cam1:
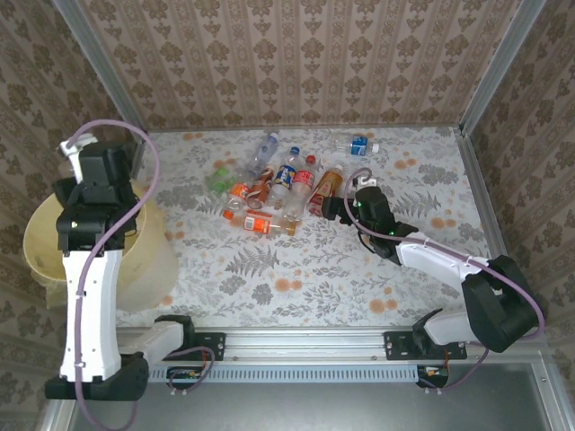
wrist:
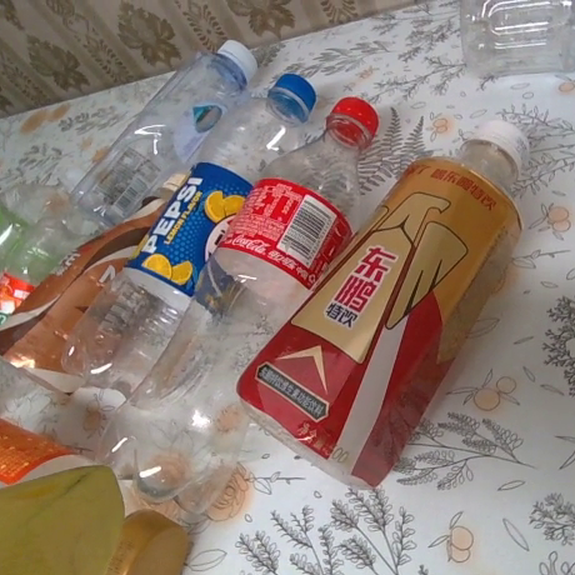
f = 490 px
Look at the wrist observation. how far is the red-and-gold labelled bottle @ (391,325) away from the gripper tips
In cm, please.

around 9.9 cm

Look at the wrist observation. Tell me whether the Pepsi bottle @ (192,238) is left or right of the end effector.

left

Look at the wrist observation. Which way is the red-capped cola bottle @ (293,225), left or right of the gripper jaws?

left

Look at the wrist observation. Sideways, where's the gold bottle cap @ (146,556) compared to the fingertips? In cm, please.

left: 9.0 cm

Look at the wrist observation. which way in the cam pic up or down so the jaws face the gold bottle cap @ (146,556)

down

